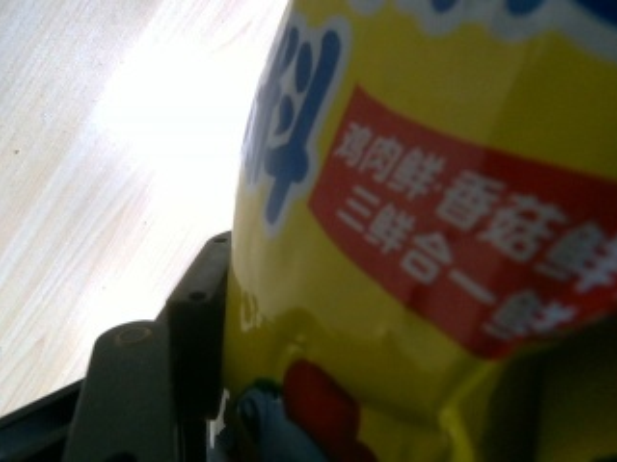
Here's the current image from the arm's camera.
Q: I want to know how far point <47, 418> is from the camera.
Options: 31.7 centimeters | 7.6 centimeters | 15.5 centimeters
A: 7.6 centimeters
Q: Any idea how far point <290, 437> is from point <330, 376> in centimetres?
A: 1.3 centimeters.
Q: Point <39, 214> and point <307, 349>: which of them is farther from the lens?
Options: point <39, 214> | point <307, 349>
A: point <39, 214>
